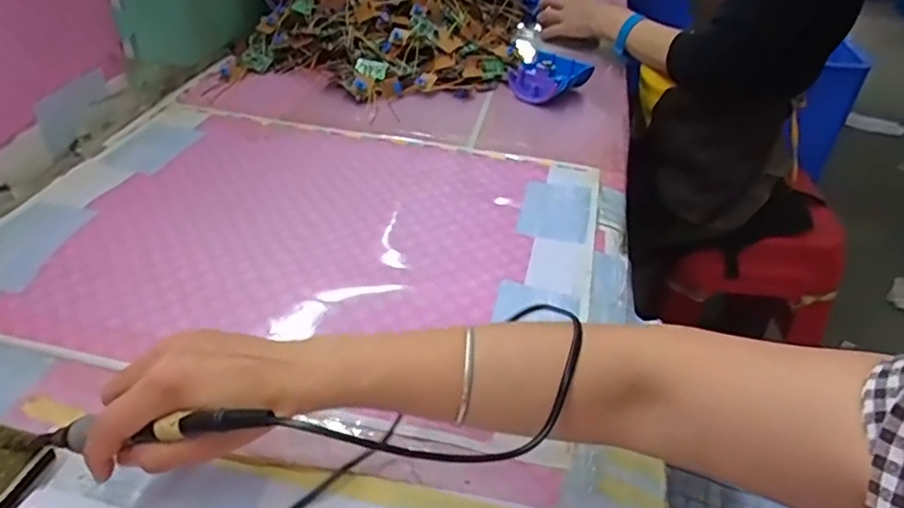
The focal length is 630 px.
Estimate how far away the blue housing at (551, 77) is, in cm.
90.1
